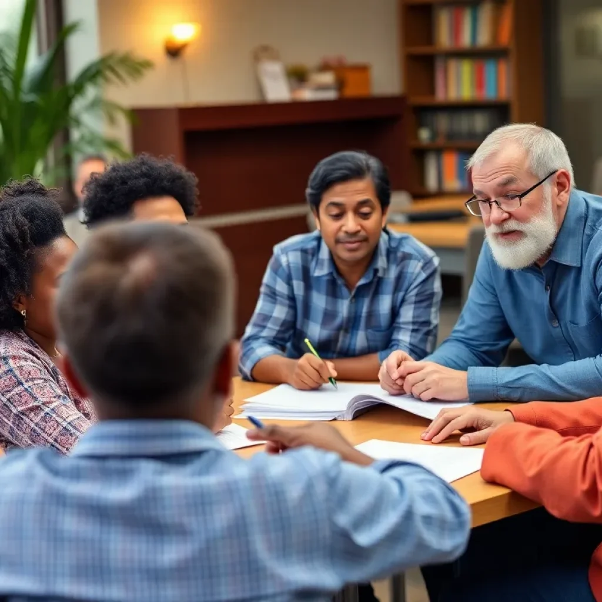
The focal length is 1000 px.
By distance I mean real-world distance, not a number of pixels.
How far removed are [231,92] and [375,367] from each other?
443 centimetres

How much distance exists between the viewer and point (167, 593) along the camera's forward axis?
945 millimetres

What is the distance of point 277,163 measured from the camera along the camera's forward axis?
6.87 metres

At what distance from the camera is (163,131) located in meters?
6.04

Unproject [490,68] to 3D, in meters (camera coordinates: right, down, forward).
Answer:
(1.35, -1.66, 7.10)

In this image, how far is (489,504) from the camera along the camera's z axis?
5.21ft

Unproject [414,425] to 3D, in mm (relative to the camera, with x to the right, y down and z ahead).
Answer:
(232, 255, 2047)

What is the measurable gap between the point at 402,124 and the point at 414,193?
1.79ft

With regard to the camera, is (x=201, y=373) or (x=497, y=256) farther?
(x=497, y=256)

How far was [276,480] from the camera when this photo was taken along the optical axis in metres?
0.99

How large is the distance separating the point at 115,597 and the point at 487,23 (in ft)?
21.8

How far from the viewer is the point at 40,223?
5.98ft

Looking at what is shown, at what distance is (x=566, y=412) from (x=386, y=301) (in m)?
0.98

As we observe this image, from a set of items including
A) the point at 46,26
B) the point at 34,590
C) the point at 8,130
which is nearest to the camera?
the point at 34,590

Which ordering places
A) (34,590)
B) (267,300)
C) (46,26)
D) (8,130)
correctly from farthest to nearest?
1. (46,26)
2. (8,130)
3. (267,300)
4. (34,590)

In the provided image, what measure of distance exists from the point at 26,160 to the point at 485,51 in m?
3.79

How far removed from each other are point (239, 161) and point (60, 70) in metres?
1.27

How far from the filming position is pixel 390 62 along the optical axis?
24.6 ft

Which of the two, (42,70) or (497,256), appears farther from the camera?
(42,70)

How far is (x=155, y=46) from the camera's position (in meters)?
6.27

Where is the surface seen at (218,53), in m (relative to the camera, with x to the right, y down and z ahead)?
(-0.54, -1.63, 6.57)

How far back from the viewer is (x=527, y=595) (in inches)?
71.0

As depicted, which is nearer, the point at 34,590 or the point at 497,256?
the point at 34,590
